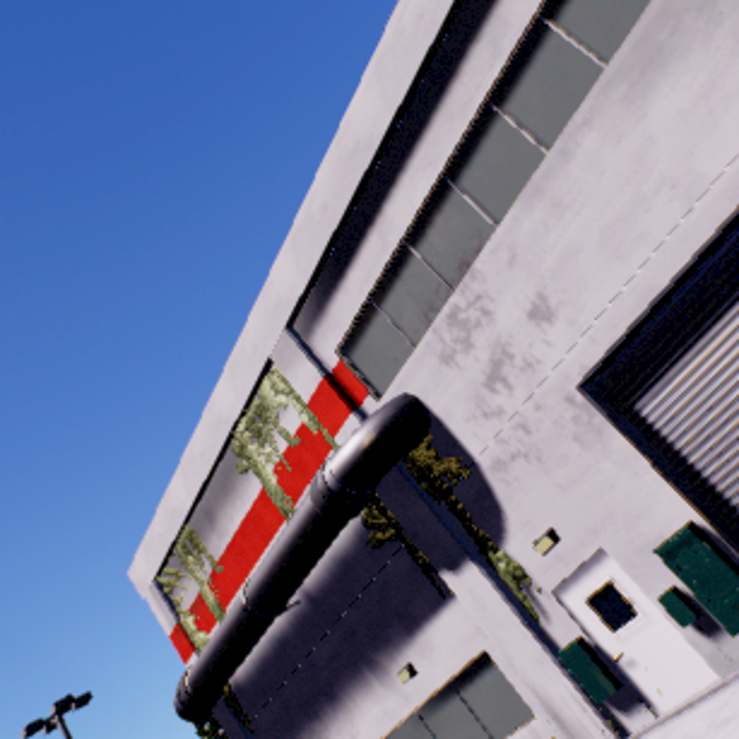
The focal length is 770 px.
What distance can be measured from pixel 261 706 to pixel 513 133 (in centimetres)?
1649

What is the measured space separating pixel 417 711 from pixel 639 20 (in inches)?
555

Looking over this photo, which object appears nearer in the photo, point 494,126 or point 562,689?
point 494,126

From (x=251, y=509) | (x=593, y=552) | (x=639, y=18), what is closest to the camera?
(x=639, y=18)

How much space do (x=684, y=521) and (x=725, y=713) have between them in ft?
9.21

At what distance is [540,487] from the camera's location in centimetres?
1342

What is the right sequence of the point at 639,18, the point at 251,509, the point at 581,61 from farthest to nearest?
1. the point at 251,509
2. the point at 581,61
3. the point at 639,18

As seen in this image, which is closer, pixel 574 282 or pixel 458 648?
pixel 574 282

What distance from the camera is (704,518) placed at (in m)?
11.5

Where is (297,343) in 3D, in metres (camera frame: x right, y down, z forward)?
(-1.57, -0.60, 16.61)

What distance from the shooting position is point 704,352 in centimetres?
1133

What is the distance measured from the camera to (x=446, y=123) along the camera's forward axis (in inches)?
514

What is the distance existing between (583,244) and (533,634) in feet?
22.9

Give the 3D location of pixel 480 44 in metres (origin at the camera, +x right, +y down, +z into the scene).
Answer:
(1.78, -5.25, 12.29)

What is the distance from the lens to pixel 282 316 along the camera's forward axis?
1663 cm

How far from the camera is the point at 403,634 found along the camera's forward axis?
16.6m

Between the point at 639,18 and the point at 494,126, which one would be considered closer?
the point at 639,18

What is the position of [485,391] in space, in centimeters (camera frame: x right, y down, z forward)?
(204, 36, 1375)

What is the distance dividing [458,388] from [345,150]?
16.2 feet

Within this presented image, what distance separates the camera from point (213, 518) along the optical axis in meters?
20.8

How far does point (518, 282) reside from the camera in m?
12.8

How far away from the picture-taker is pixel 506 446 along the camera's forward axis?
45.0 feet

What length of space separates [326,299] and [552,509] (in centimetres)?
615
